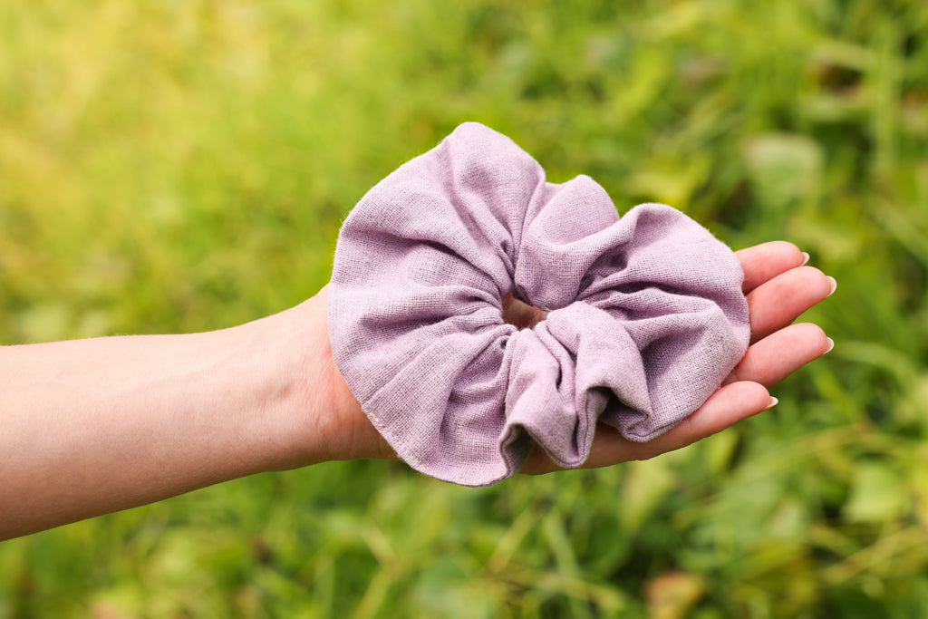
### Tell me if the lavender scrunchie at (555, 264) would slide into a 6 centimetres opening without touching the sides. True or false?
False.

